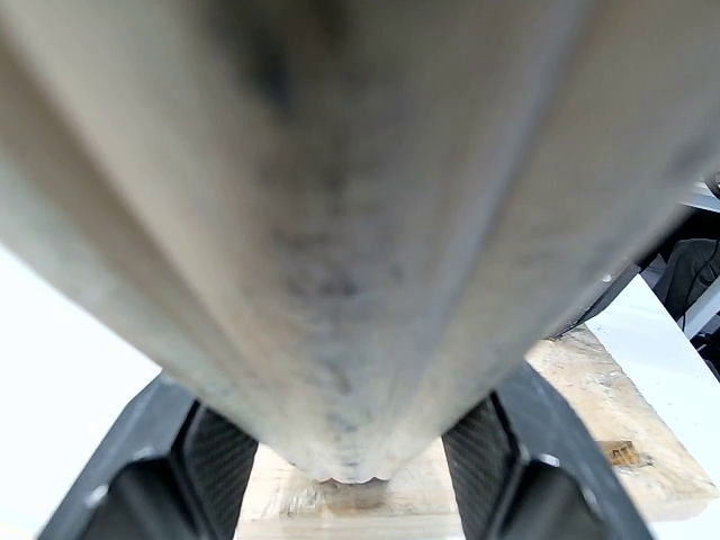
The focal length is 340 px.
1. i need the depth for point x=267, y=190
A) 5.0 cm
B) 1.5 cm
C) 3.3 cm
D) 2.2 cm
C)
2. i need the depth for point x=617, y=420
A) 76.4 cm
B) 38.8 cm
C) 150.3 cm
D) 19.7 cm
D)
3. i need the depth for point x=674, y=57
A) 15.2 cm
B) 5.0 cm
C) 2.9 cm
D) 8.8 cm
C)
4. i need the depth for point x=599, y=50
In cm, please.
2.8 cm.
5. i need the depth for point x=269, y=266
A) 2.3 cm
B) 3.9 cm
B)
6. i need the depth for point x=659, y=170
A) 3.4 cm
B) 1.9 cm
A)
